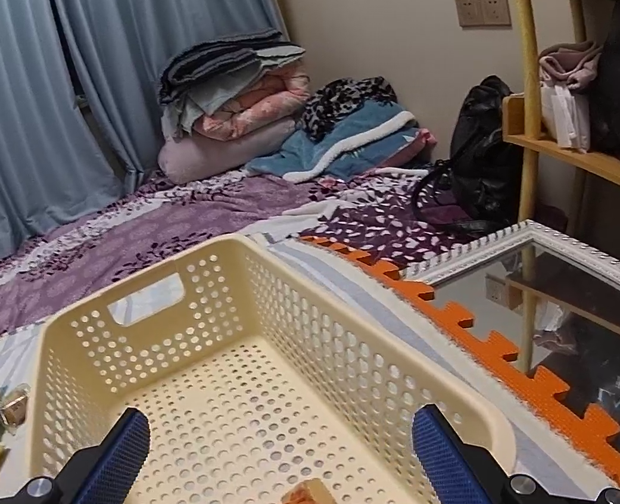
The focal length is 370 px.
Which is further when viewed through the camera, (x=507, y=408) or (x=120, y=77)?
(x=120, y=77)

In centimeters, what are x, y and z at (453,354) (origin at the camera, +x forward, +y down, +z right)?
(28.2, 8.1, 12.1)

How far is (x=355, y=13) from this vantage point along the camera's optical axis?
115.7 centimetres

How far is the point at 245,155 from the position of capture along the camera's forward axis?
1.348 metres

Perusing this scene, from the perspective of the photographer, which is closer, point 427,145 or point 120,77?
point 427,145

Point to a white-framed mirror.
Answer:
[597,358]

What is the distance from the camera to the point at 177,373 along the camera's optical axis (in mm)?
314

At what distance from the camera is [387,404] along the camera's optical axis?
17.3 cm

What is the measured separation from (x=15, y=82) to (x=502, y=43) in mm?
1739

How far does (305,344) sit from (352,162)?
3.040ft

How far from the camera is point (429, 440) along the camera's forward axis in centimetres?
9.2

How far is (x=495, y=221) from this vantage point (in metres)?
0.660

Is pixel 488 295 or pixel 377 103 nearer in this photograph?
pixel 488 295

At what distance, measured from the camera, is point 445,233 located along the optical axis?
70.1 centimetres

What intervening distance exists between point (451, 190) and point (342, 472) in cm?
73.5

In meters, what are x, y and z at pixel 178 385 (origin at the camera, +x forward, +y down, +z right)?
(0.299, 0.119, -0.118)

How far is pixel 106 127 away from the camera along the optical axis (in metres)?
1.303

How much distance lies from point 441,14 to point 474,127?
0.427 meters
